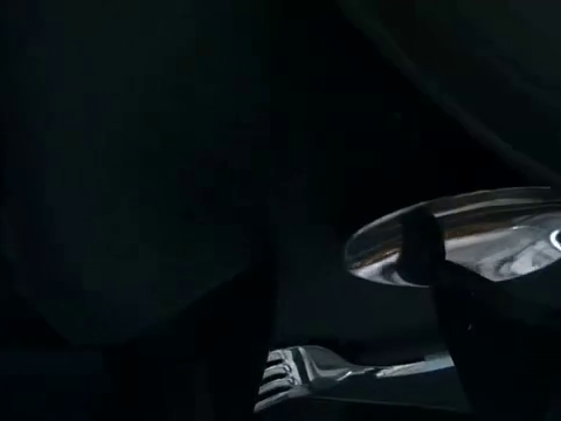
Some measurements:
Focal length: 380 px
the fork at pixel [306, 368] vertical offset from gripper line, tool frame:
0.035 meters down
the fork at pixel [306, 368] side relative to gripper (left/right):
left
